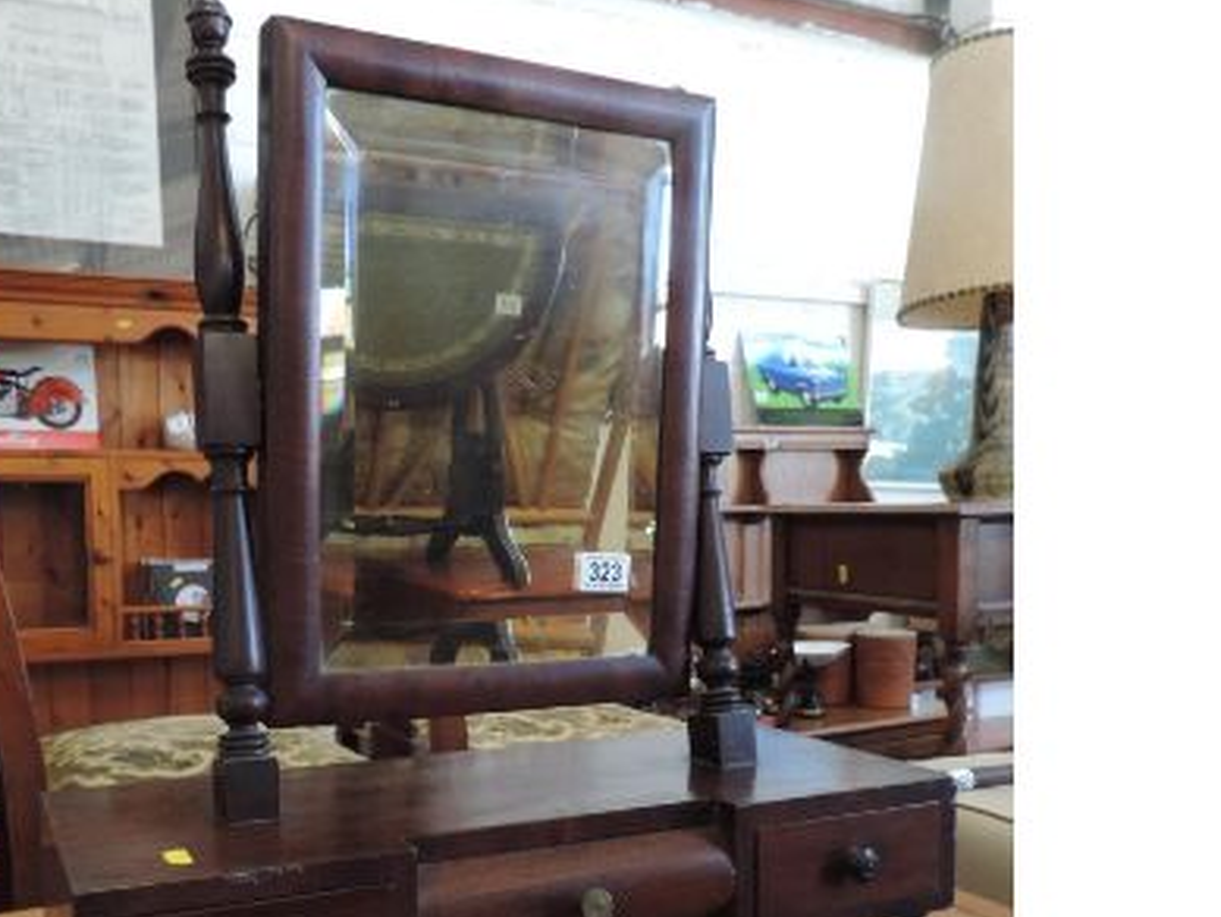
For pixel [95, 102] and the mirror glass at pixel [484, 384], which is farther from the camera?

pixel [95, 102]

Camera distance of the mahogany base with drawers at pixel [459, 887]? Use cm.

93.3

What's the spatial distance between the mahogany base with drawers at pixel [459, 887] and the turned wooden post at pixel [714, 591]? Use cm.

26.8

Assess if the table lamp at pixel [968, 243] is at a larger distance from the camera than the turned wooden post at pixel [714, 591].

Yes.

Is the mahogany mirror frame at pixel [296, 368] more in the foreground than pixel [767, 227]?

Yes.

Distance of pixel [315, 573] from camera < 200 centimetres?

Yes.

